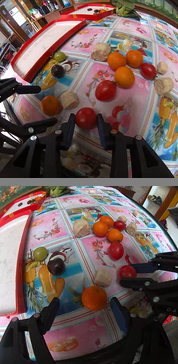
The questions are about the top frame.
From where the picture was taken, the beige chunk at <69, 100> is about 124 mm away.
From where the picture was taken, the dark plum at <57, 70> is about 161 mm away.
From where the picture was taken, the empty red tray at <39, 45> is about 258 mm away.
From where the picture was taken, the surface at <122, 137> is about 66 mm away.
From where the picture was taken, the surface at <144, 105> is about 118 mm away.
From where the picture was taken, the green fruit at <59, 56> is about 181 mm away.
